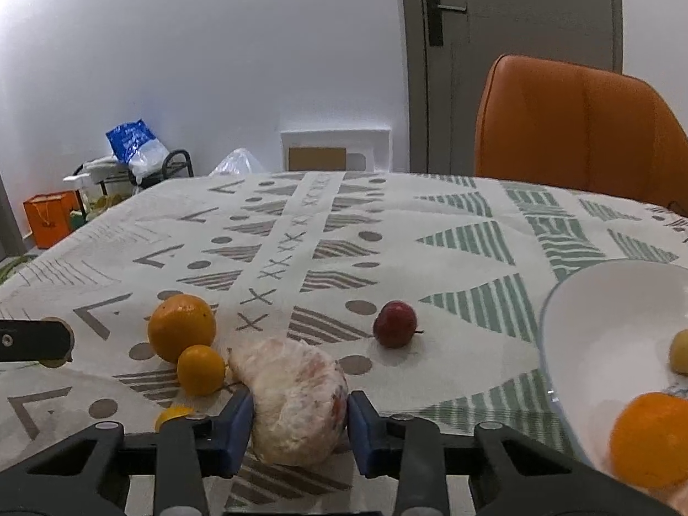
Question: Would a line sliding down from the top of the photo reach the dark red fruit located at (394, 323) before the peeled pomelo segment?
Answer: yes

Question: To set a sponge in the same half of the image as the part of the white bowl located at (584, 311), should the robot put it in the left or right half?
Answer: right

